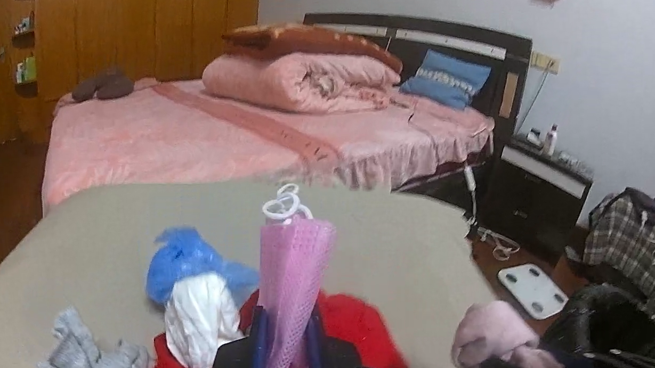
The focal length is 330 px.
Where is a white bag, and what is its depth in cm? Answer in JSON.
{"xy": [200, 315], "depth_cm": 15.6}
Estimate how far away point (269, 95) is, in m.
1.087
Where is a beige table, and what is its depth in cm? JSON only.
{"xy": [392, 240], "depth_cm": 36.8}
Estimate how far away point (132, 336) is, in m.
0.227
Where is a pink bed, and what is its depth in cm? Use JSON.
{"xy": [259, 133], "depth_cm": 88.3}
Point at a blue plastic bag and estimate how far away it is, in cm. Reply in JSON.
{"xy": [184, 262], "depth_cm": 25.0}
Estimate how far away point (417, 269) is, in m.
0.327
